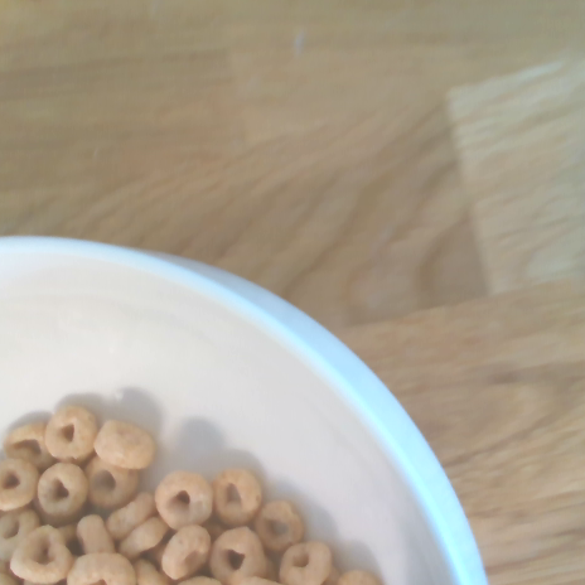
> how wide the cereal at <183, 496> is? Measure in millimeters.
Somewhere near 13 millimeters.
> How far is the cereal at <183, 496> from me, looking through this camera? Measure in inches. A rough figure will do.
Roughly 7 inches from the viewpoint.
